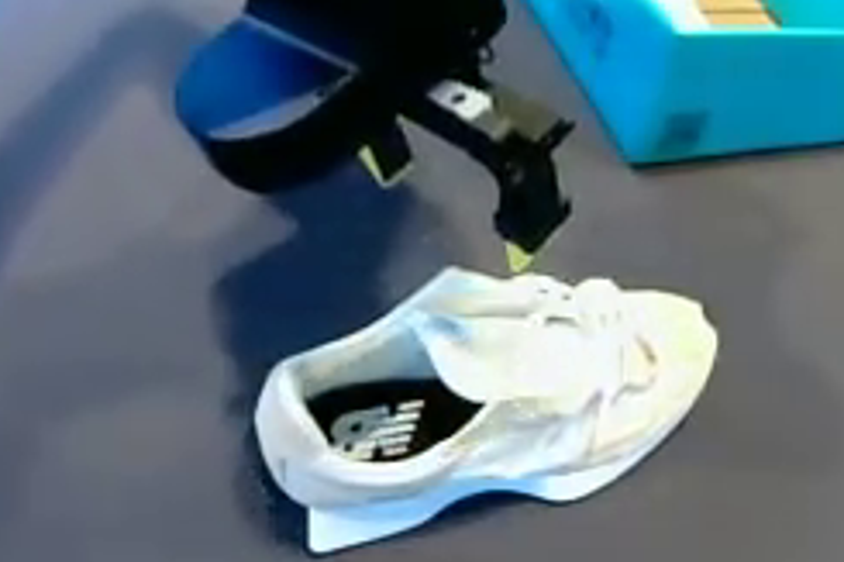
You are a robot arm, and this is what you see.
### I need the blue shoebox near x=804, y=81 at the shoe near x=539, y=387. Do I move it left or right in the picture? Return JSON.
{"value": "left"}

### I'm curious, is the shoe near x=539, y=387 narrower than 8.7 cm? Return JSON.
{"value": false}

### Where the blue shoebox near x=804, y=81 is the reference, is the insole near x=384, y=422 right or left of it in the photo? Return JSON.
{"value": "left"}

### Up or down in the image: which way must the insole near x=384, y=422 move to reach the blue shoebox near x=804, y=81? Return JSON.
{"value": "up"}

### Direction in the image for moving the blue shoebox near x=804, y=81 to the shoe near x=539, y=387? Answer up or down. Return JSON.
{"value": "down"}

